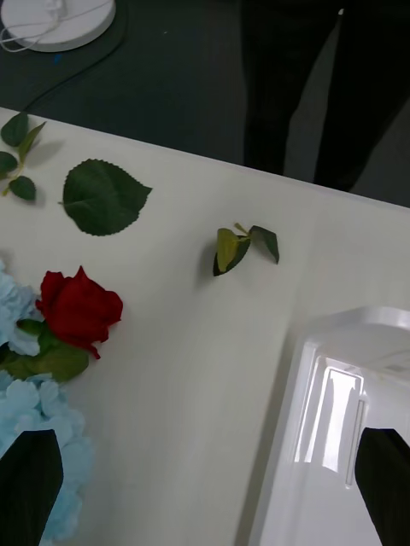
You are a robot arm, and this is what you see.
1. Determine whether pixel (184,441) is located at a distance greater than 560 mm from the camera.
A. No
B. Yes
A. No
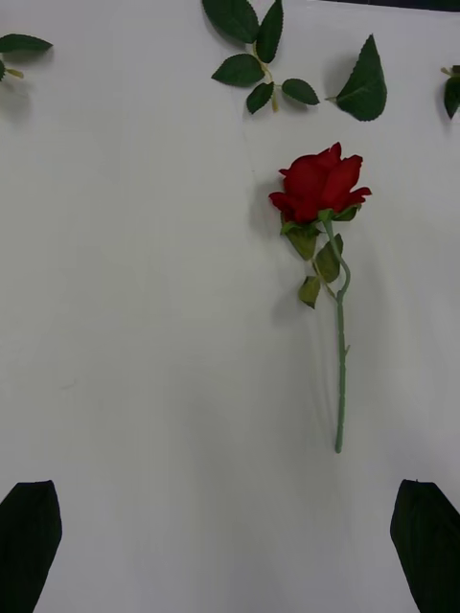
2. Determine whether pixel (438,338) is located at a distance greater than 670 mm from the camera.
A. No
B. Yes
A. No
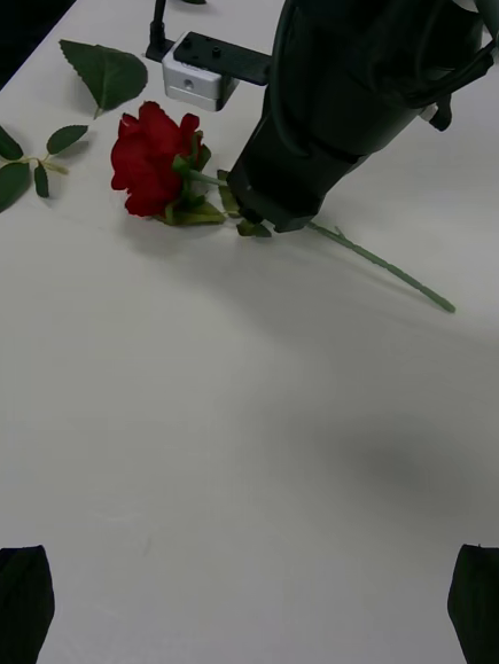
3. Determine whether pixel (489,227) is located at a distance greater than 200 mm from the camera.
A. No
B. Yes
B. Yes
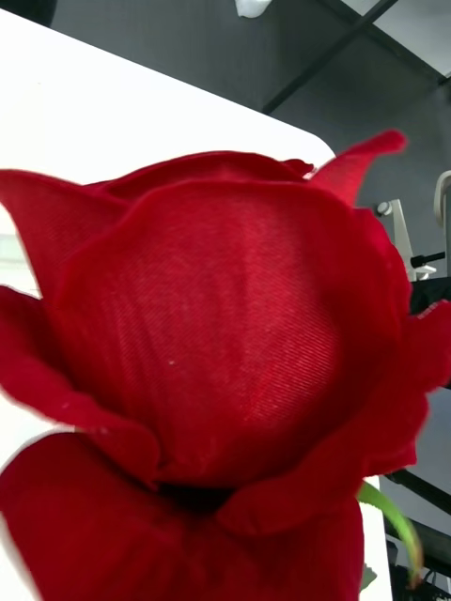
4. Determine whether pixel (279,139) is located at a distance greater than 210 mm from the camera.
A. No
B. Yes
B. Yes
